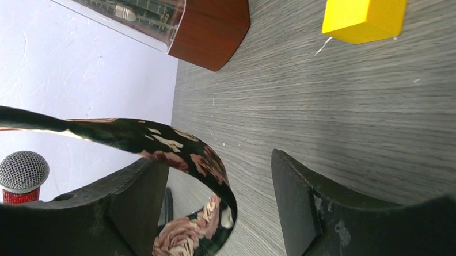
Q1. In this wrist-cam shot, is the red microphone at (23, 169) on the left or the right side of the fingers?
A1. Left.

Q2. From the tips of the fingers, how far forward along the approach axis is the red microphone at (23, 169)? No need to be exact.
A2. 6 centimetres.

